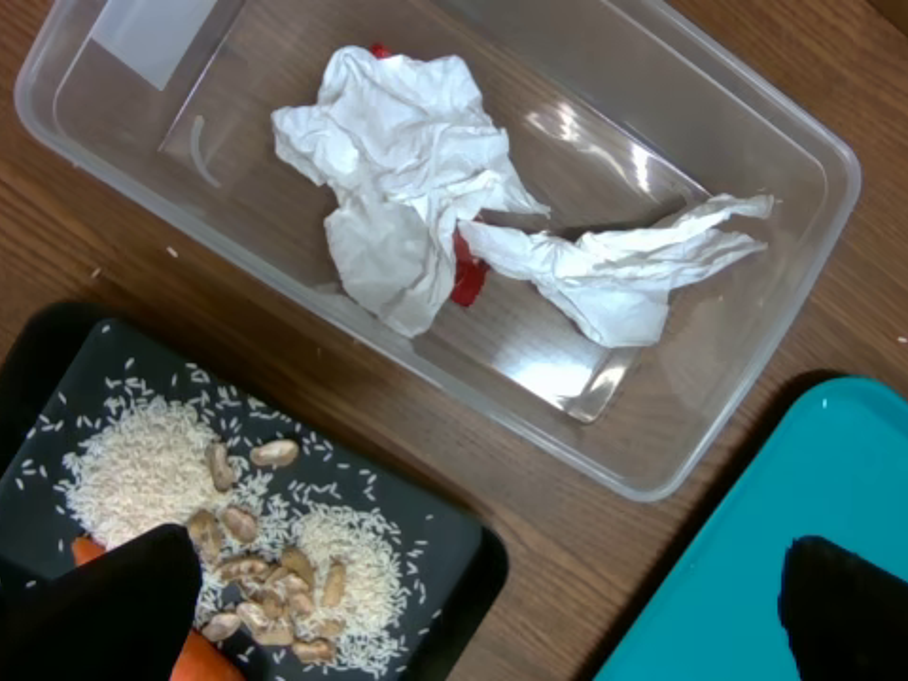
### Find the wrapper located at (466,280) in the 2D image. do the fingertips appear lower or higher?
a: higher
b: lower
b

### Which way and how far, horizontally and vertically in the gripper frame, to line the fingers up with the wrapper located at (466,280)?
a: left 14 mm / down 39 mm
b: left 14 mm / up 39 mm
a

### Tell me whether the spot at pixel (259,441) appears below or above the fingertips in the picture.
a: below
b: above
b

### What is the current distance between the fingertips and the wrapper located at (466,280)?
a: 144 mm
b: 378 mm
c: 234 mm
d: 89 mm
c

